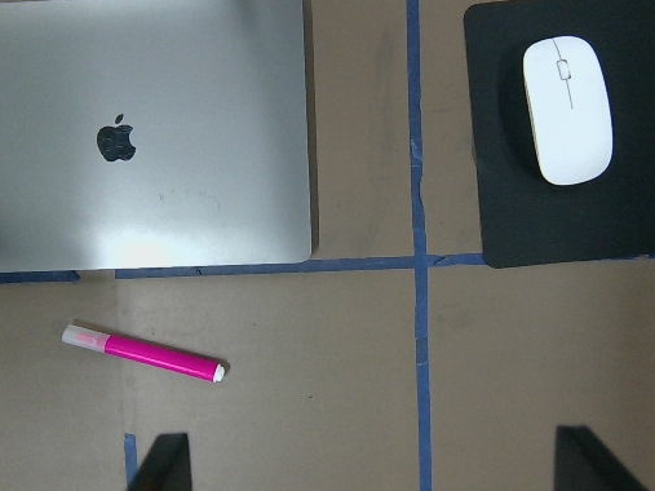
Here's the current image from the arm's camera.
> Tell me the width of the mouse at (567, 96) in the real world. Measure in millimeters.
60
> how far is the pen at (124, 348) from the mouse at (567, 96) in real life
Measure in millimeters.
399
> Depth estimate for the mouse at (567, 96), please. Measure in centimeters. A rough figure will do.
45
